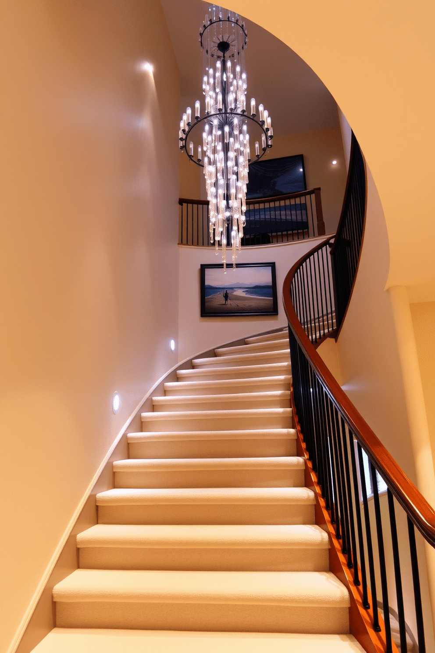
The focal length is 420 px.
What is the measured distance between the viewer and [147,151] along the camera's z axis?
4.84m

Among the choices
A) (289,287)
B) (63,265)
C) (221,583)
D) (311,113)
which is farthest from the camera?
(311,113)

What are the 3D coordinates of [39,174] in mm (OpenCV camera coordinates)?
(-1051, -895, 2480)

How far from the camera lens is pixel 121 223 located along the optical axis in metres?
3.89

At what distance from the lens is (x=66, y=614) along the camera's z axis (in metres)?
2.27

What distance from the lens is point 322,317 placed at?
6.39 metres

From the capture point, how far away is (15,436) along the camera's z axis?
2121 millimetres

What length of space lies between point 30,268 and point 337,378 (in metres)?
4.11

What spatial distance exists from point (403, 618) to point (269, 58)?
8437 millimetres

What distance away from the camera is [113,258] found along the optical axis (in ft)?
12.0

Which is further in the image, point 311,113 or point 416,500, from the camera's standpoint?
point 311,113

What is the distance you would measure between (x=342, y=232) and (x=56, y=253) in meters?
3.54

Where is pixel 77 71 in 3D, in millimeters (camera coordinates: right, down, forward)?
(-1024, -1861, 3068)

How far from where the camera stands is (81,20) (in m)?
3.17

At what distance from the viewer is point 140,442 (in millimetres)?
3662

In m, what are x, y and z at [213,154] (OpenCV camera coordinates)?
(-0.05, -2.13, 5.20)

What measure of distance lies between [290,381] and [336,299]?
1.64 metres

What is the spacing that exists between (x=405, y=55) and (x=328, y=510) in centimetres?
248

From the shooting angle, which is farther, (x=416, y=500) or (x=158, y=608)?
(x=158, y=608)

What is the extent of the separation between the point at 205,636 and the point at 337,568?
78cm

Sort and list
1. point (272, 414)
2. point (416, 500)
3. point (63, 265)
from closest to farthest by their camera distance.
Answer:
1. point (416, 500)
2. point (63, 265)
3. point (272, 414)

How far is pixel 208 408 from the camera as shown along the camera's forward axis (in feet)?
14.0
